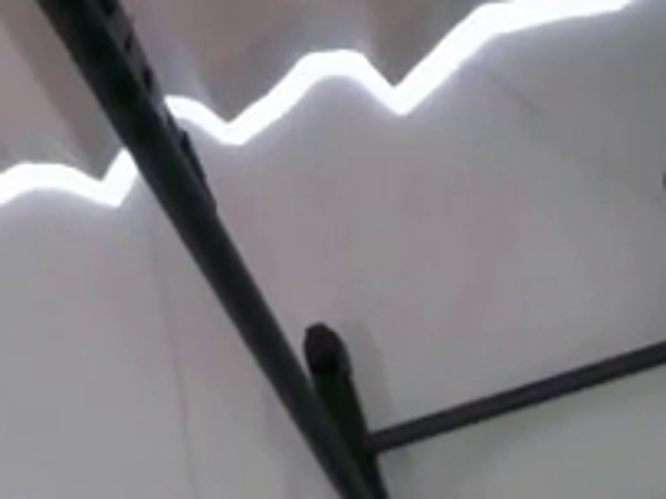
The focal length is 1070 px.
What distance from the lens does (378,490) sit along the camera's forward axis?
37.10 inches

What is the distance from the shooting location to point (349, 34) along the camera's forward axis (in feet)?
3.635

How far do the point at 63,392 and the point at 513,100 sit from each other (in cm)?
55.4

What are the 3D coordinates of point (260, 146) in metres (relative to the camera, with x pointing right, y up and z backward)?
(-0.083, 0.114, -1.175)

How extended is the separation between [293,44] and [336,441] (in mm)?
492

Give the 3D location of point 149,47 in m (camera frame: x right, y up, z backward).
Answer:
(-0.193, 0.210, -1.083)

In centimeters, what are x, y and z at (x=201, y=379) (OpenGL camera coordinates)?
(-13.1, -12.5, -104.1)

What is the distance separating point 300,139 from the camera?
1167 millimetres

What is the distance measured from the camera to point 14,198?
1.178 meters

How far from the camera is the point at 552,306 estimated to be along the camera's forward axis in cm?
101.8

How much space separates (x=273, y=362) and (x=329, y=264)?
407mm

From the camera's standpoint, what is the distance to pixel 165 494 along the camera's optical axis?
3.238 feet

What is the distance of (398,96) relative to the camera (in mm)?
1155

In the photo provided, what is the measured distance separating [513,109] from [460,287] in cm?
21.3

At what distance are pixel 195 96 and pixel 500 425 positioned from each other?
1.520 ft

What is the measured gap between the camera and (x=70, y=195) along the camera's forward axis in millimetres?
1169

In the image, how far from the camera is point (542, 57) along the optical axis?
1.153m

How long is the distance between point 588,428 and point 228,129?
48.4 cm
